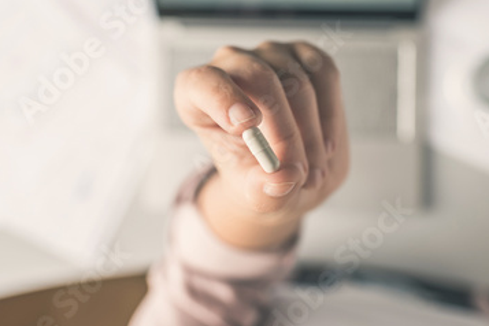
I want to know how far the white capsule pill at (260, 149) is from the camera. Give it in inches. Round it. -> 12 inches
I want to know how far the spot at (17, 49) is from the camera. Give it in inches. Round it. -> 25 inches
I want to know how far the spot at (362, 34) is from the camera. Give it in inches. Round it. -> 23 inches
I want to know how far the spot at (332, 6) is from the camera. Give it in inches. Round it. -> 23 inches
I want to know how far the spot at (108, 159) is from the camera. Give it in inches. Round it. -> 26 inches
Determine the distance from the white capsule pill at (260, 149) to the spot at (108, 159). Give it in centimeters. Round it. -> 37 centimeters
